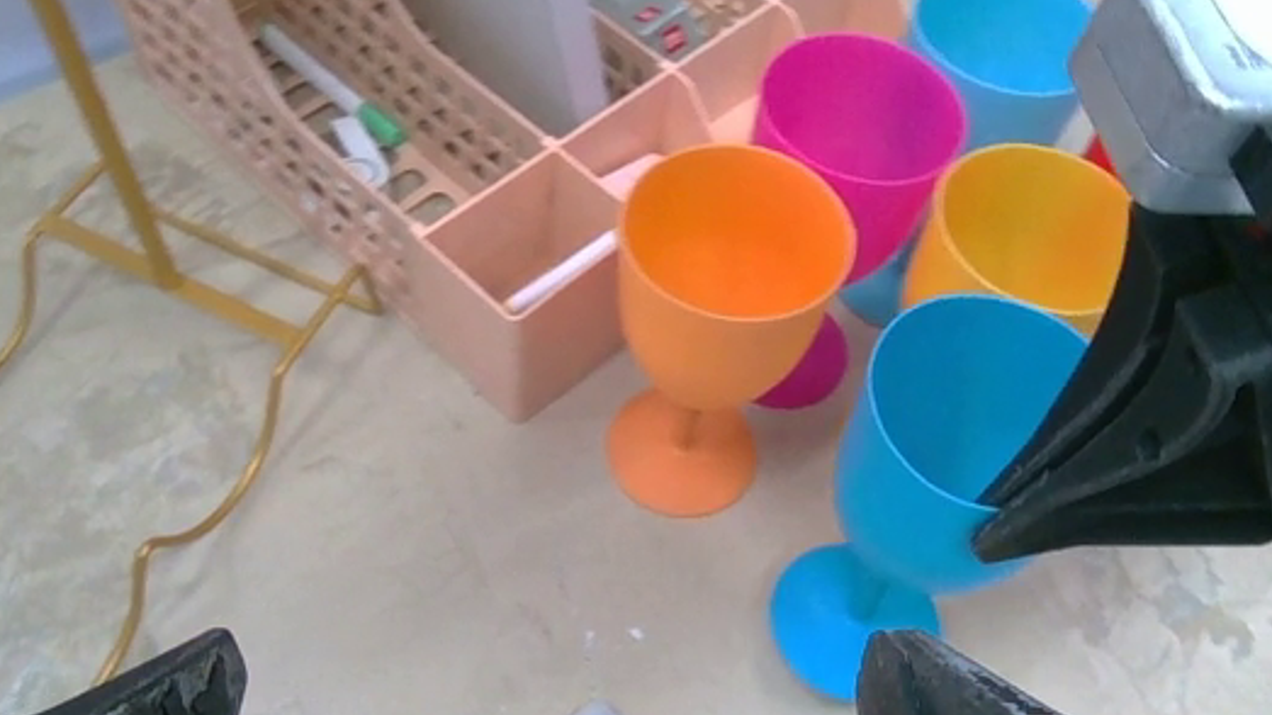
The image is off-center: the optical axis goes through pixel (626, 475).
pos of the orange goblet relative to cam, x forward, y left, z up, in meters
Answer:
(0.423, -0.044, 0.098)
